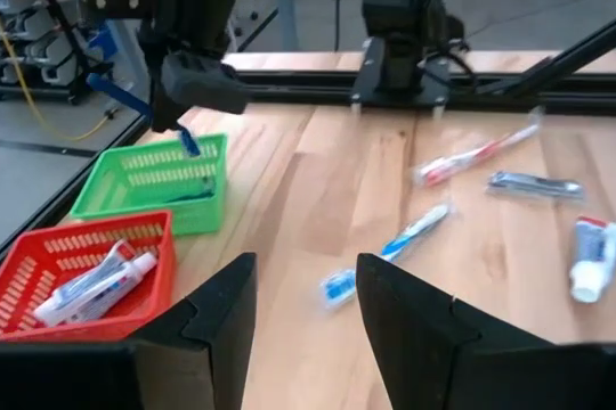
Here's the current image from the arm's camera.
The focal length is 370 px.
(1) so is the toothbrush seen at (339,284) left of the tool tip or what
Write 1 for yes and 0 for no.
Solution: 0
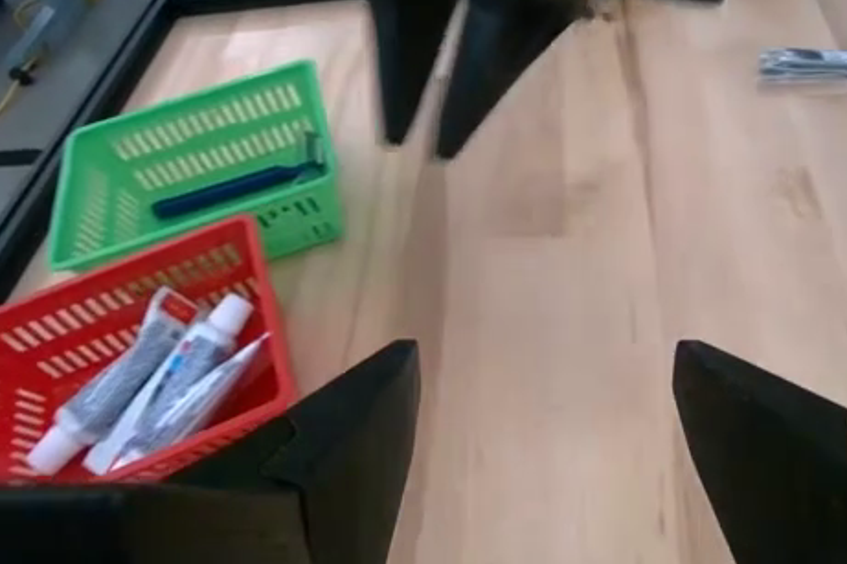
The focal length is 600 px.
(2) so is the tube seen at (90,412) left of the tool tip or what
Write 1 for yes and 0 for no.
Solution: 1
